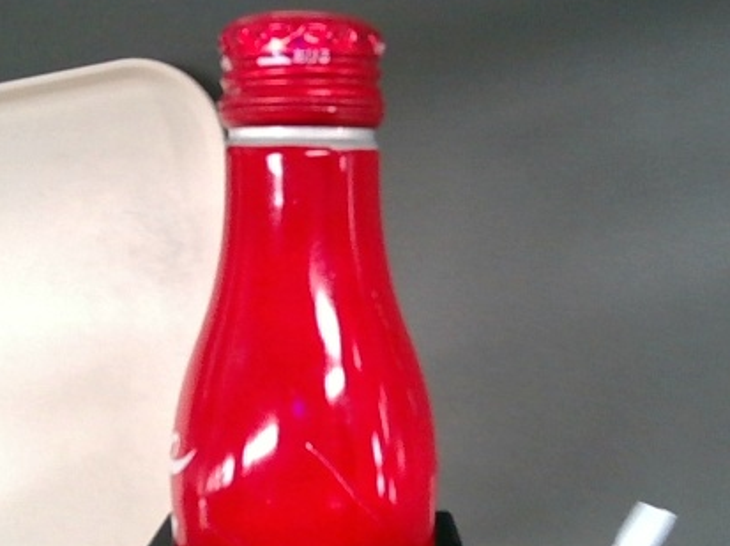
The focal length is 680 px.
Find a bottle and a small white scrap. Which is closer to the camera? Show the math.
Bottle: at (303, 453), depth ≈ 11.0 cm
Small white scrap: at (647, 523), depth ≈ 32.8 cm
Comparison: 11.0 < 32.8
Closer: bottle
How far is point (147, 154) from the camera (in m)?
0.284
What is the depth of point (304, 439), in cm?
11.0
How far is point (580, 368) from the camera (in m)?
0.312
